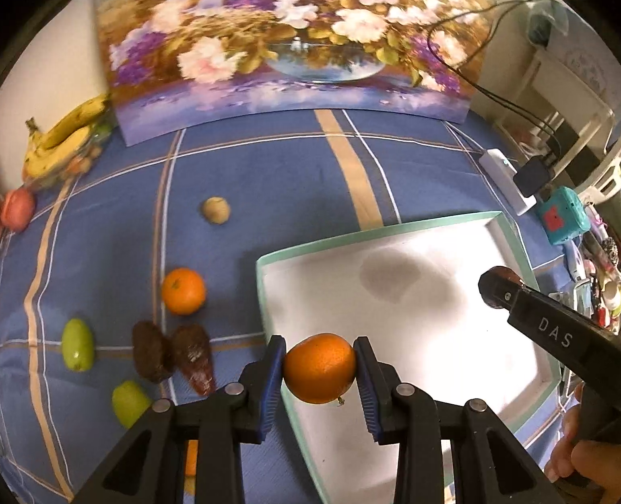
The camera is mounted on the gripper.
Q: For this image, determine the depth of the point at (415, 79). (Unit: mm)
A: 293 mm
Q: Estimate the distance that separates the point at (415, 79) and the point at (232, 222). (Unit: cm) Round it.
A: 35 cm
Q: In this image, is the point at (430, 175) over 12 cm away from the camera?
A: Yes
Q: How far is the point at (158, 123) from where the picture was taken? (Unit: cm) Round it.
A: 27 cm
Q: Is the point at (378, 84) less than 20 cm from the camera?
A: No
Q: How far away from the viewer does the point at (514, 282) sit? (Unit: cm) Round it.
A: 12 cm
